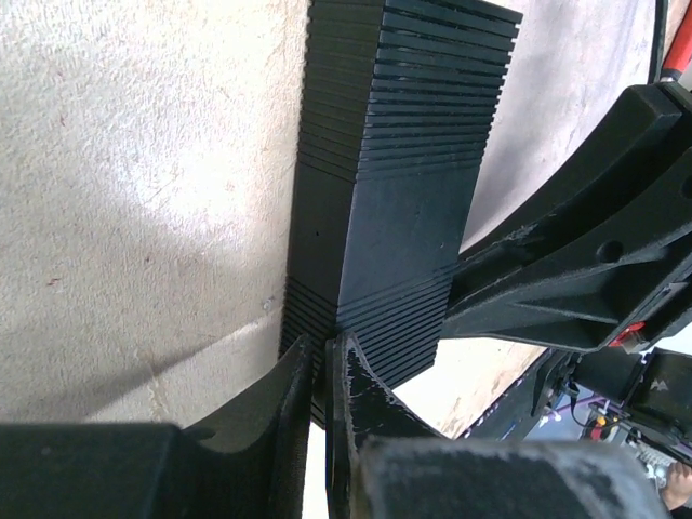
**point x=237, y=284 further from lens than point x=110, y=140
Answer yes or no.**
yes

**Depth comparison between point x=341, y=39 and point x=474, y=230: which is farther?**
point x=474, y=230

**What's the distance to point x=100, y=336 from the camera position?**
~118 millimeters

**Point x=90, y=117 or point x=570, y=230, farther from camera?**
point x=570, y=230

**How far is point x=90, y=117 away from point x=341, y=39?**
~64 millimeters

